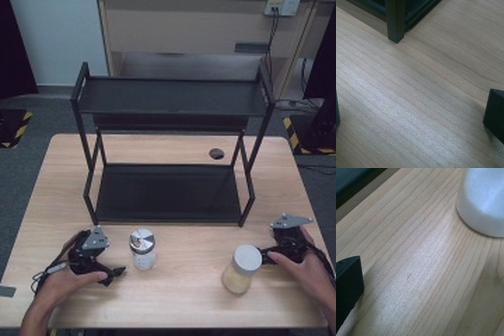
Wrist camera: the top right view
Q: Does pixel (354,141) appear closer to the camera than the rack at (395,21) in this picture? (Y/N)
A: Y
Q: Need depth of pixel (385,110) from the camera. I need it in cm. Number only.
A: 10.7
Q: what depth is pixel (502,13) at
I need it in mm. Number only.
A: 169
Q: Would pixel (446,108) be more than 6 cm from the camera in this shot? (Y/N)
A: Y
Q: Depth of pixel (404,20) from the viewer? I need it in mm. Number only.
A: 121
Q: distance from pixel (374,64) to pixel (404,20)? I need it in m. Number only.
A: 0.043
